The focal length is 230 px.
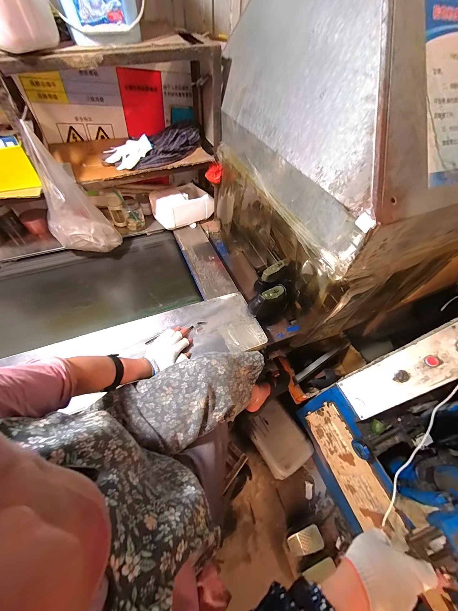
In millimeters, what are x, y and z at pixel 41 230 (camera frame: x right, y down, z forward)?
(-802, -321, 985)

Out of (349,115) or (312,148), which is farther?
(312,148)

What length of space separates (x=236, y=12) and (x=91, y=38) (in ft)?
1.891

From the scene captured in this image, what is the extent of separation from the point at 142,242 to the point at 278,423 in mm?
1077

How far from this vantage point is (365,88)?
1.339 ft

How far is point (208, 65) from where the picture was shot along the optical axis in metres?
0.782

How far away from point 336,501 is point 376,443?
0.612 m

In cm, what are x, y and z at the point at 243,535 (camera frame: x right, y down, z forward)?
(6.5, 104.2, 104.1)

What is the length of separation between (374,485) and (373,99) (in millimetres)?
1024

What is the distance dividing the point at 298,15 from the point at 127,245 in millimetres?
864

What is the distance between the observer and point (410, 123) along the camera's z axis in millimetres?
407

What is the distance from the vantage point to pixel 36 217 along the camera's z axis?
3.146 ft

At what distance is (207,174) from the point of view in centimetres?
91.4

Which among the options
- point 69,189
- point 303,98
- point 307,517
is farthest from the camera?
point 307,517

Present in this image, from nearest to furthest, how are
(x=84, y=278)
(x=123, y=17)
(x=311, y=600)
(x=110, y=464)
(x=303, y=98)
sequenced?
(x=110, y=464)
(x=311, y=600)
(x=303, y=98)
(x=123, y=17)
(x=84, y=278)

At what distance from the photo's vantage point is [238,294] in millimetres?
845

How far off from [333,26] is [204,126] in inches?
24.09

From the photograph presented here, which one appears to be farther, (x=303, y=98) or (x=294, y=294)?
(x=294, y=294)

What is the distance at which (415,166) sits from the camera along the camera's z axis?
0.424m

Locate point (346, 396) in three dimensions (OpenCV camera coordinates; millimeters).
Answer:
(395, 304, 772)

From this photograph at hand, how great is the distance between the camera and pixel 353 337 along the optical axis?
3.795 ft

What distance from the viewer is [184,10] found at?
2.694ft

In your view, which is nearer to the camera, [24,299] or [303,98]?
[303,98]
